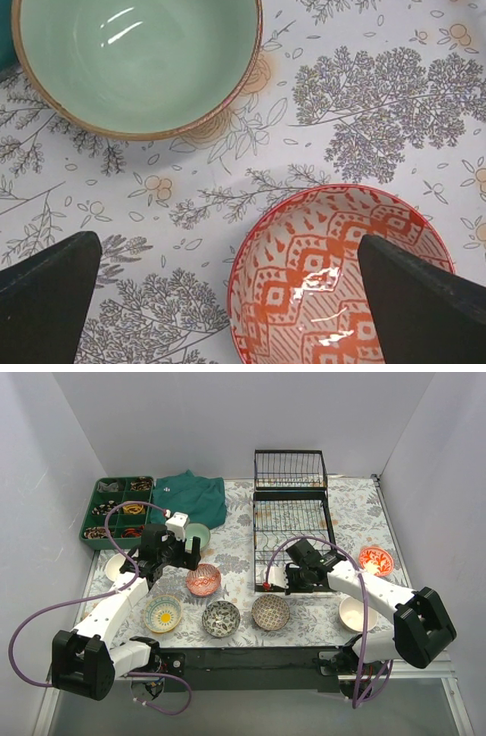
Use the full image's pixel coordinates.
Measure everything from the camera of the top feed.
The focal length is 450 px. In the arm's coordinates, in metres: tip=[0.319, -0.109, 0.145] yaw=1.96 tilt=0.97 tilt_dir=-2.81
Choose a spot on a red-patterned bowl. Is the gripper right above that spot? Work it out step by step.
Red-patterned bowl: pixel (333, 299)
Going straight down, the gripper lands at: (213, 237)
Error right in the image ≈ 0.073 m
Error up in the image ≈ -0.036 m
Image right, in the arm's axes = (cos(yaw), sin(yaw)) = (cos(1.96), sin(1.96)) = (-0.379, 0.925)
Image up, in the arm's axes = (-sin(yaw), cos(yaw)) = (-0.925, -0.379)
Move = error right × image right + error up × image up = 0.073 × (-0.379, 0.925) + (-0.036) × (-0.925, -0.379) = (0.006, 0.081) m
Target = tip + move = (0.319, -0.109) + (0.006, 0.081) = (0.325, -0.028) m
Distance to move = √(0.006² + 0.081²) = 0.081 m
Lined up (within 0.02 m)? 0.081 ≥ 0.02, so no
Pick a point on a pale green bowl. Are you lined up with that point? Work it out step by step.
Pale green bowl: pixel (138, 20)
Going straight down, the gripper lands at: (213, 237)
Error right in the image ≈ -0.045 m
Error up in the image ≈ 0.121 m
Image right, in the arm's axes = (cos(yaw), sin(yaw)) = (cos(1.96), sin(1.96)) = (-0.379, 0.925)
Image up, in the arm's axes = (-sin(yaw), cos(yaw)) = (-0.925, -0.379)
Move = error right × image right + error up × image up = -0.045 × (-0.379, 0.925) + 0.121 × (-0.925, -0.379) = (-0.095, -0.087) m
Target = tip + move = (0.319, -0.109) + (-0.095, -0.087) = (0.224, -0.196) m
Distance to move = √((-0.095)² + (-0.087)²) = 0.129 m
Lined up (within 0.02 m)? 0.129 ≥ 0.02, so no
